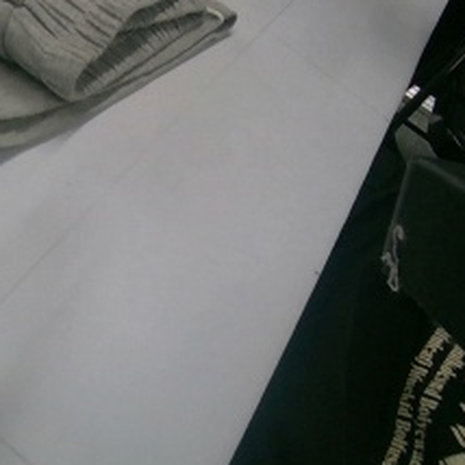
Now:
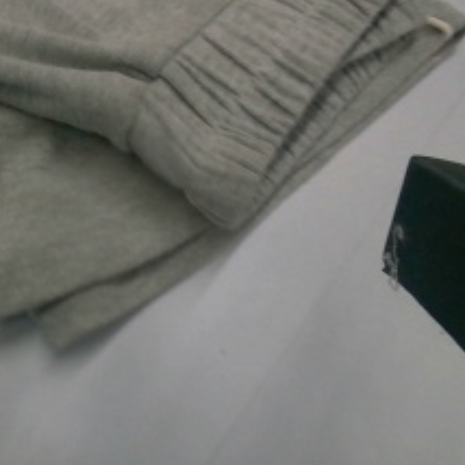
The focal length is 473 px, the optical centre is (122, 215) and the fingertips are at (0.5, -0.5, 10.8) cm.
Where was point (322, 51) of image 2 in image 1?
[127, 2]
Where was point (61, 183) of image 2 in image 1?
out of view
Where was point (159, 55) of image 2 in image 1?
out of view
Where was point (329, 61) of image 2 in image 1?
[130, 8]
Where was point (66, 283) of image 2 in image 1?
out of view
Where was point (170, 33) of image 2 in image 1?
out of view
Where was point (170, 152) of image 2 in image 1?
[29, 45]
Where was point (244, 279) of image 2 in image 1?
[85, 144]
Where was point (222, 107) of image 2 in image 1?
[64, 29]
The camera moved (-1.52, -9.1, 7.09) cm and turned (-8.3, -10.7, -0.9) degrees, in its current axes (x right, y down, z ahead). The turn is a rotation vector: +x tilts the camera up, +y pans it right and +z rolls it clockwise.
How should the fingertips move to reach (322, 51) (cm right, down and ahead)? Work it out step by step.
In image 1: (127, 2)
Lens distortion: small
Without the rotation = (127, 2) rotated by (8.3, 10.7, 0.9) degrees = (225, -92)
Parallax in y = -92 - 51 = -143 px
Pixels from centre = -92 - 215 = -307 px
Depth = (focal length · move down - pixels from centre · move ahead) / parallax = (473 · (-9.1) - (-307) · 7.09) / (-143) = (-4304.3 - (-2176.63)) / (-143) = -2127.67 / (-143) = 14.9 cm
Right of the camera = (x - centre x) · depth / focal length = (322 - 122) · 14.9 / 473 = 6.3 cm
Down from the camera = (y - centre y) · depth / focal length = (51 - 215) · 14.9 / 473 = -5.2 cm
From the fingertips = (right, down, depth) - fingertips = (6.3, -5.2, 14.9) - (0.5, -0.5, 10.8) = (5.8, -4.7, 4.1) cm
Would closing now pinch that exact spot? no
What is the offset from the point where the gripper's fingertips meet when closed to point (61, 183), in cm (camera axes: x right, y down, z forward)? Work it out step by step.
In image 1: out of view, so can't triangulate
Depth by eye ≈ 14.8 cm
Right of the camera = (x - centre x) · depth / focal length = (61 - 122) · 14.8 / 473 = -1.9 cm
Down from the camera = (y - centre y) · depth / focal length = (183 - 215) · 14.8 / 473 = -1.0 cm
From the fingertips = (right, down, depth) - fingertips = (-1.9, -1.0, 14.8) - (0.5, -0.5, 10.8) = (-2.4, -0.5, 4.0) cm
Would closing now pinch that exact spot? no
